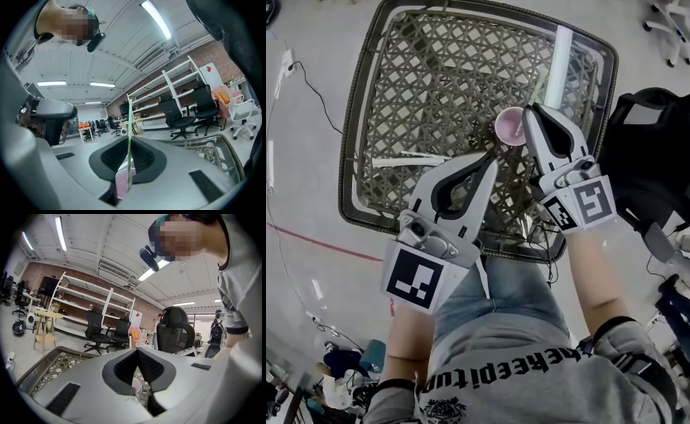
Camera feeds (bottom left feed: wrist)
Q1. Check whether the spot at pixel x=143, y=312 lies at a greater depth than the spot at pixel x=120, y=321. True or false?
A1. true

Q2. Which is closest to the camera between the spot at pixel x=136, y=312 and the spot at pixel x=151, y=328?
A2. the spot at pixel x=136, y=312

Q3. How far is the spot at pixel x=99, y=280 from where the picture was taken? A rough figure will do. Say it as you would aloud.
A3. two hundred thirteen centimetres

Q4. I'd like to know the distance between the spot at pixel x=136, y=312 and the spot at pixel x=94, y=268. A rough figure will do. Say it as you would aloud.
A4. two hundred fifty-three centimetres

Q5. Looking at this photo, what's the depth of the spot at pixel x=85, y=300? A rough figure will do. Say it as you would aloud.
A5. one hundred eighty-eight centimetres

Q6. Compute the depth of the spot at pixel x=94, y=268 in camera coordinates. A rough figure will do. Say it as you would aloud.
A6. one hundred eighty-seven centimetres

